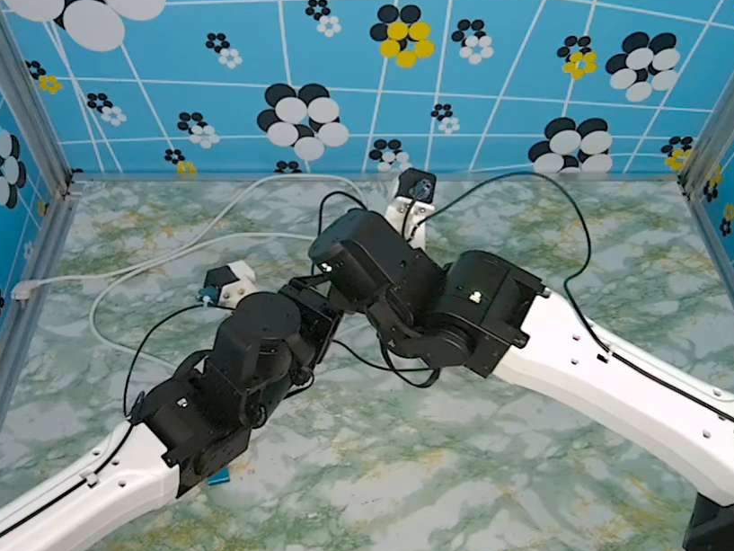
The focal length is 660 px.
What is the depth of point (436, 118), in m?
1.179
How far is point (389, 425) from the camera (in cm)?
92.8
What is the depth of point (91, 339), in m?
1.003
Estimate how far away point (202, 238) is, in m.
1.131
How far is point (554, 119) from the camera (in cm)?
117.9
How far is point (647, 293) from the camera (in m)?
1.067
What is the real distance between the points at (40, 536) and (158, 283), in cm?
64.4
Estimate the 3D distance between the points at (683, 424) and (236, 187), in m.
0.906
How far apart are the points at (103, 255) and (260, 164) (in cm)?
32.7
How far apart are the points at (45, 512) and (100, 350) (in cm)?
55.4
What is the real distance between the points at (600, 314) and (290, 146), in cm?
60.7
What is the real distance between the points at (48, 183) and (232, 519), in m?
0.730
